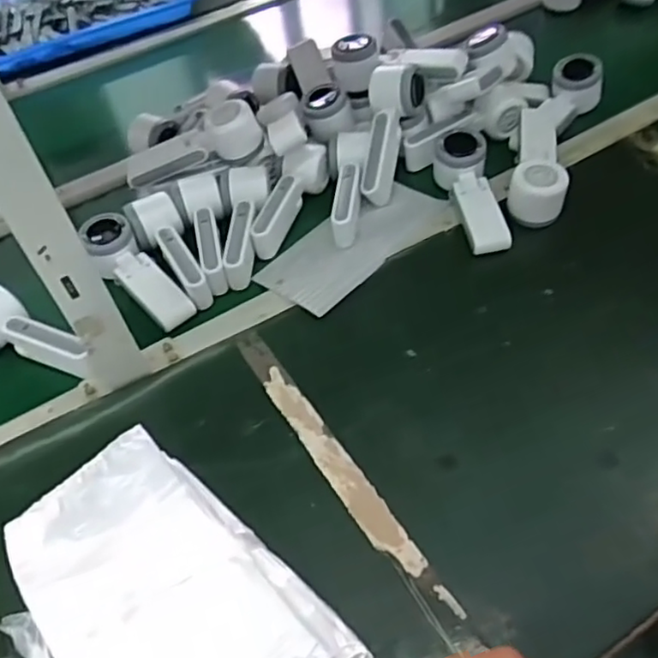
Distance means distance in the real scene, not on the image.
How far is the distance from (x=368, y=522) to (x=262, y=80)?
2.046ft

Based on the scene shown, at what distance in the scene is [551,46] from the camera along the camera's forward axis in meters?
1.04

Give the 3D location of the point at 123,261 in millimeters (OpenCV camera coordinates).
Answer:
(-224, -74, 712)

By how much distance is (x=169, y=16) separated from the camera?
1.13 m

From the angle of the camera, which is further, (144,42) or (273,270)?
(144,42)

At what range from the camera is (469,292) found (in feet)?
2.19

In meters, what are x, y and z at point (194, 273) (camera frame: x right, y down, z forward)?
(-0.138, -0.057, 0.669)

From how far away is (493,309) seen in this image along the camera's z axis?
65.5cm

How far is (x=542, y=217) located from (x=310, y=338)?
0.923 feet

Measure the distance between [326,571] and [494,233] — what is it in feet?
1.26

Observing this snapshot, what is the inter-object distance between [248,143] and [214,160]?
4.9 centimetres

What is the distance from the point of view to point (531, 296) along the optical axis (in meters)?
0.65

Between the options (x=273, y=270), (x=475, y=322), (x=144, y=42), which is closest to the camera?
(x=475, y=322)

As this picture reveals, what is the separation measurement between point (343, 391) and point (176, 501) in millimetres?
183

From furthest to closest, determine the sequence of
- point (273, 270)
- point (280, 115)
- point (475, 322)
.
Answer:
point (280, 115)
point (273, 270)
point (475, 322)

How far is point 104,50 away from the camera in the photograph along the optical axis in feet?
3.55

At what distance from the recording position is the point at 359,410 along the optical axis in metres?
0.59

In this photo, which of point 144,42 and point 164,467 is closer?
point 164,467

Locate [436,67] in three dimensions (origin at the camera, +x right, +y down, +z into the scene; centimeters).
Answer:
(12.9, -31.5, 78.2)

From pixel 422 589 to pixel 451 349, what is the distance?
9.30 inches

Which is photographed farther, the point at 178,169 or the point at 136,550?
the point at 178,169

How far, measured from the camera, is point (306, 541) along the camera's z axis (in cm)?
50.8

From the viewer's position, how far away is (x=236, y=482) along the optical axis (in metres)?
0.54
